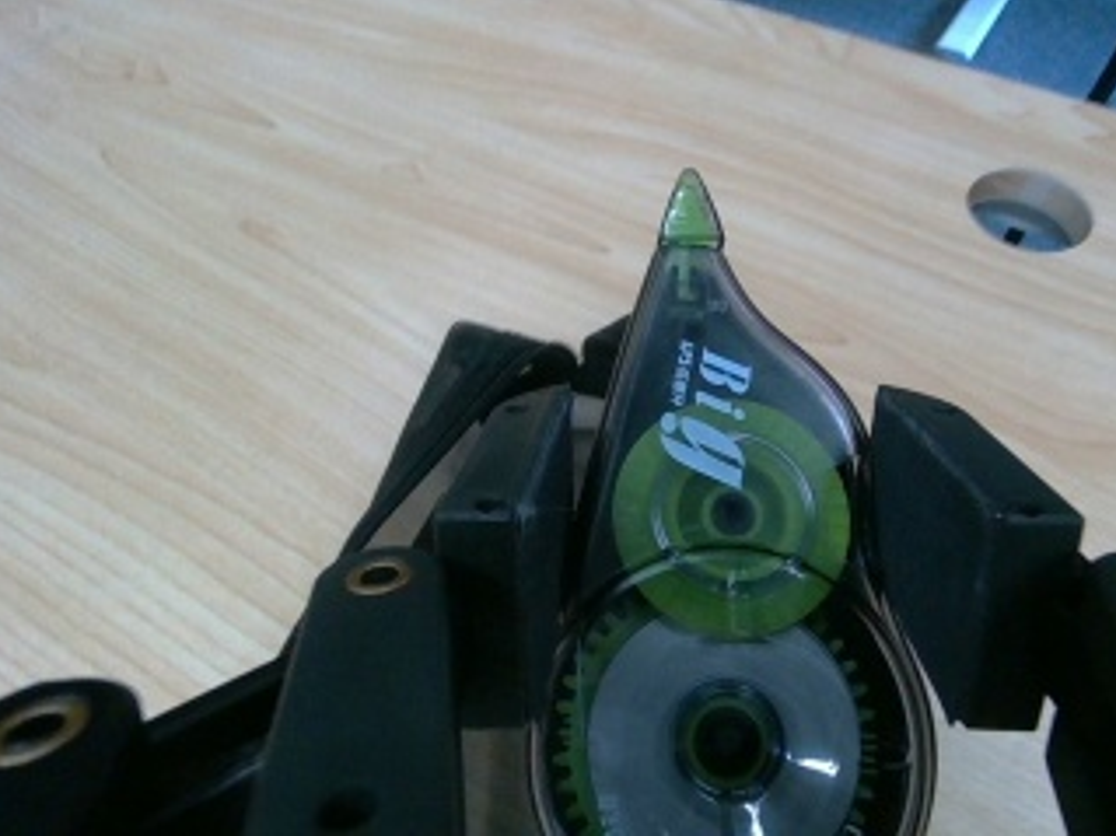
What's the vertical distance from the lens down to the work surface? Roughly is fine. 22 cm.
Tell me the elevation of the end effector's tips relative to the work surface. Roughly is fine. 12 cm.
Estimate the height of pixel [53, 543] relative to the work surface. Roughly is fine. 0 cm.
